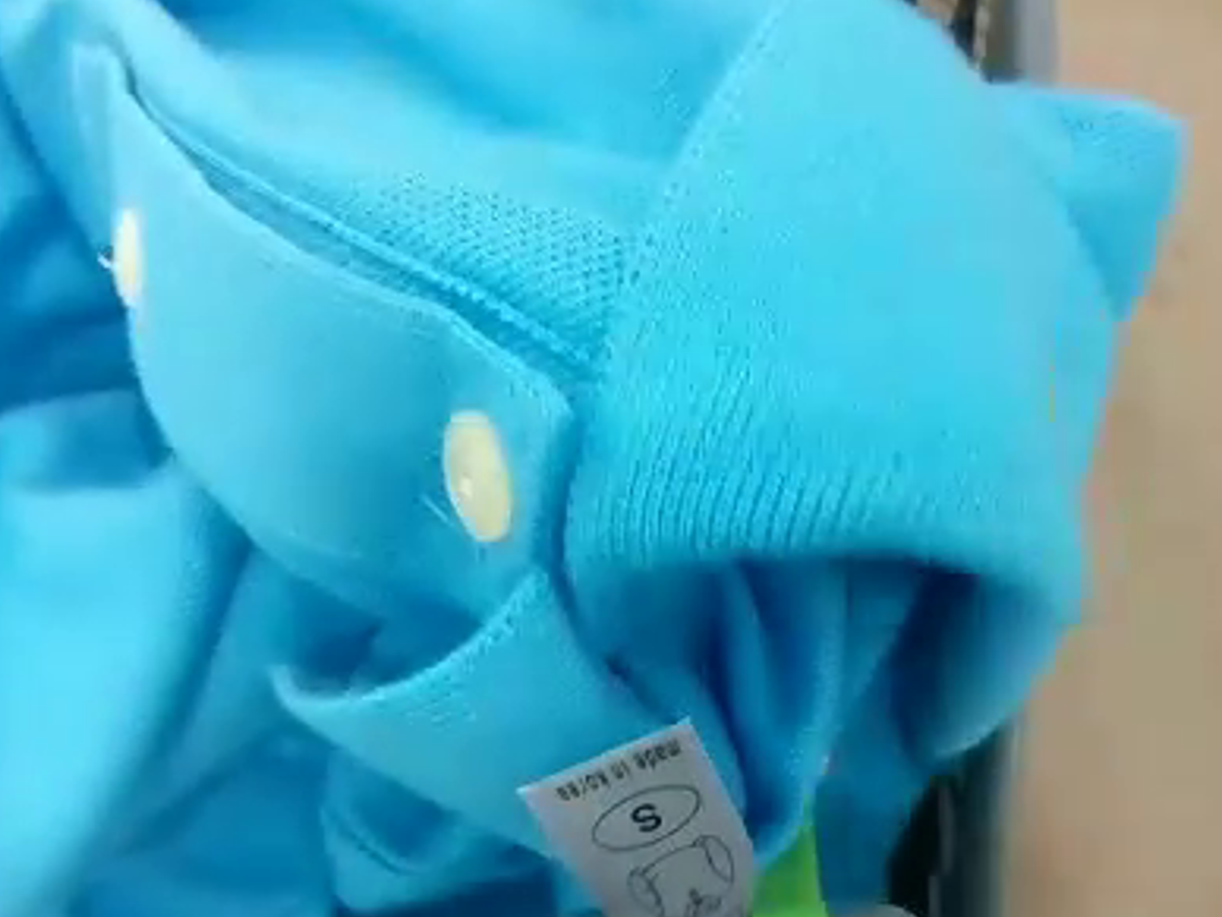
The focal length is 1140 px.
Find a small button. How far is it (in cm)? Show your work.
Pixel: (477, 464)
Endpoints: (461, 415), (493, 540)
Apparent size = sqrt((493 - 461)**2 + (540 - 415)**2) = 129 px
Actual size ~ 1.1 cm
Distance from the camera = focal length * actual size / apparent size = 1140 * 1.1 / 129 = 9.7 cm
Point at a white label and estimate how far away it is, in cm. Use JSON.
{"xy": [644, 824], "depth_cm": 10.1}
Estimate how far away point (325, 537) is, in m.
0.102
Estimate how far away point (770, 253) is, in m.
0.087
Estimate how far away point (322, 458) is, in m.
0.098
